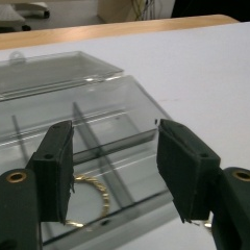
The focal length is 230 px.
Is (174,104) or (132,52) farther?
(132,52)

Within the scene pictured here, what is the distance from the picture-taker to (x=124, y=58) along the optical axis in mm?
349

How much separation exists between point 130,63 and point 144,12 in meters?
1.52

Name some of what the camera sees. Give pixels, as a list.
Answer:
- gold ring (95, 198)

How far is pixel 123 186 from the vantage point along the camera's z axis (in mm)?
186

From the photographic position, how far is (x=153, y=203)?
0.519 feet

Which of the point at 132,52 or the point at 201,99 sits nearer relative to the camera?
the point at 201,99

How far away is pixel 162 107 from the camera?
0.28 meters

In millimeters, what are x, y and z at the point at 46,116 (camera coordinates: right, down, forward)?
(-76, -9, 211)

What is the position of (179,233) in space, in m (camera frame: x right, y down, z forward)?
(0.041, 0.083, 0.178)

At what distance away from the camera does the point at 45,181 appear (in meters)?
0.07

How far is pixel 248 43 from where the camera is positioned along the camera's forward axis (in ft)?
1.56

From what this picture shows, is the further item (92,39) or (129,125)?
(92,39)

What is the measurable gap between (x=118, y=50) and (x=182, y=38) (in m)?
0.15

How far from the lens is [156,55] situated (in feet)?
1.23

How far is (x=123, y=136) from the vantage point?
0.767 feet

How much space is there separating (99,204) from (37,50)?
0.25 meters

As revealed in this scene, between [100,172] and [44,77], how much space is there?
145 millimetres
